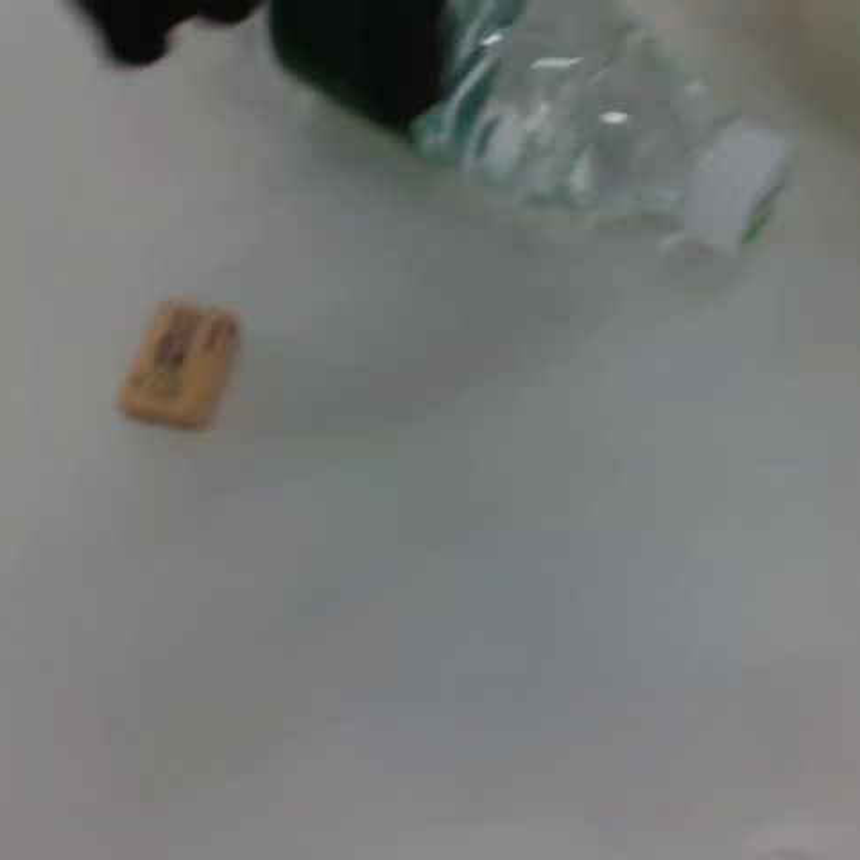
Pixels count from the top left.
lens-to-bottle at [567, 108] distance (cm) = 29.4
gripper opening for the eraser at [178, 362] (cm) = 2.4
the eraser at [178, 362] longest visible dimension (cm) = 3.5
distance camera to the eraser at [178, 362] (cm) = 29.2
